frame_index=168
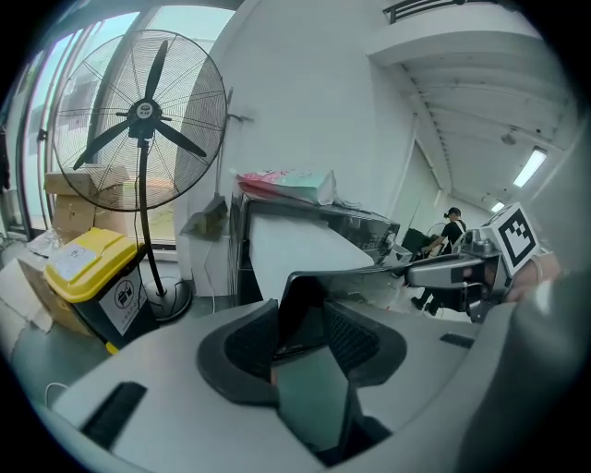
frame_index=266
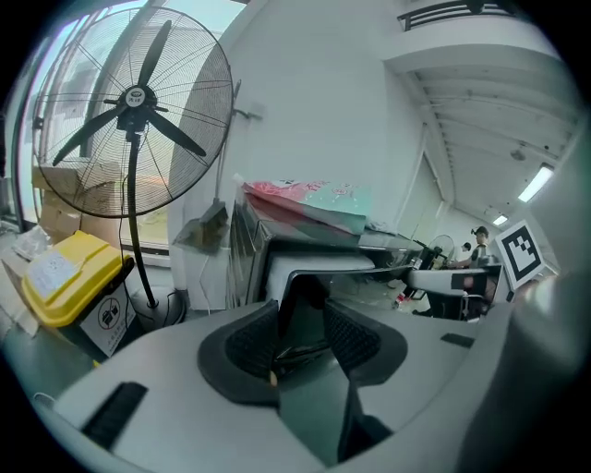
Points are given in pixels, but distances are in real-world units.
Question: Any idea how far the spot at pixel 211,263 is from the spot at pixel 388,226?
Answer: 777mm

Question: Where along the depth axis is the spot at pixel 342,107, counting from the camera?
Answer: 752mm

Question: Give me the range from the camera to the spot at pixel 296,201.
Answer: 210mm

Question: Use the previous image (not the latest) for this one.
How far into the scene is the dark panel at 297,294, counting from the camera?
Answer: 97mm

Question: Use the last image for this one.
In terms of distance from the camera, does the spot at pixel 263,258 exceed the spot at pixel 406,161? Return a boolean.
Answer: false

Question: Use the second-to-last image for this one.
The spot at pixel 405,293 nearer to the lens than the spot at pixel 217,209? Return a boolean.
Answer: false

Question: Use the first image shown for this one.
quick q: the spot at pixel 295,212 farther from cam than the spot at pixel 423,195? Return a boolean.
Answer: false

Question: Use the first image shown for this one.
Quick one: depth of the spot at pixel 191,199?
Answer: 703mm

